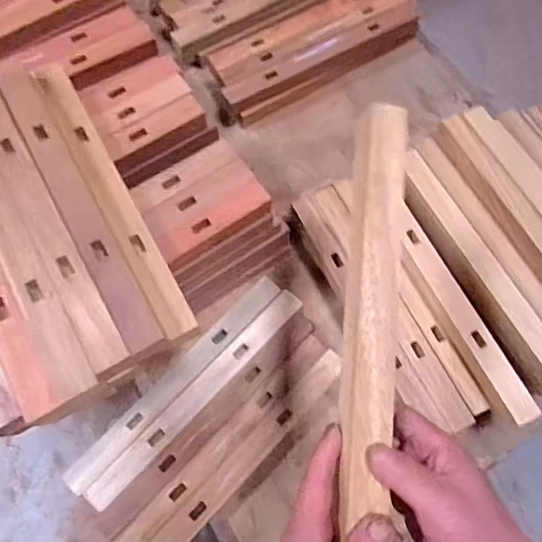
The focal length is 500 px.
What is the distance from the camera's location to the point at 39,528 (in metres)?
1.186

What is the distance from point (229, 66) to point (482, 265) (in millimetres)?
430

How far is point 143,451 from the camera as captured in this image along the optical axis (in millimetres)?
557

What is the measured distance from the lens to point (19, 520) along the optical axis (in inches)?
46.86

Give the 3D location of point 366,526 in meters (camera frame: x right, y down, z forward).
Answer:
(0.061, 0.163, 0.316)

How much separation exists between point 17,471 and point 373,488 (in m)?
1.186

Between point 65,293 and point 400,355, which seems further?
point 400,355

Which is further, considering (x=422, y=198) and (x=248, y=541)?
(x=422, y=198)

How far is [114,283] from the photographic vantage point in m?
0.415

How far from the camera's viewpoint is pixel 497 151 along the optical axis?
596 mm

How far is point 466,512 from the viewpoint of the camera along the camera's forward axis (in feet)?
1.015

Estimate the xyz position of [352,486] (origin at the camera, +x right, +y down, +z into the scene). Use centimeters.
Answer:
(5.5, 14.4, 33.1)

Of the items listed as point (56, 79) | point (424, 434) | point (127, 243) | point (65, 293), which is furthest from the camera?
point (56, 79)

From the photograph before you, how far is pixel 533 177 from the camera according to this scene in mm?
590

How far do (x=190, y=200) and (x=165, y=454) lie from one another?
286mm

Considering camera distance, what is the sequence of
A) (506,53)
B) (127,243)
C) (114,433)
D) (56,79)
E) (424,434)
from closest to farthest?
(424,434)
(127,243)
(56,79)
(114,433)
(506,53)

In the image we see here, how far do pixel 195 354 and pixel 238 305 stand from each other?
3.19 inches

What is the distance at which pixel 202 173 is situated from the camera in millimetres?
515

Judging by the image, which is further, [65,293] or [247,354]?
[247,354]

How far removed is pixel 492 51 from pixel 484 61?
0.130ft

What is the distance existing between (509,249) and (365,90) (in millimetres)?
356

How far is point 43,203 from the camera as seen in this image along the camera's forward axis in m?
0.432

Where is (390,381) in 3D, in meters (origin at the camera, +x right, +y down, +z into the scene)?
(0.084, 0.078, 0.348)
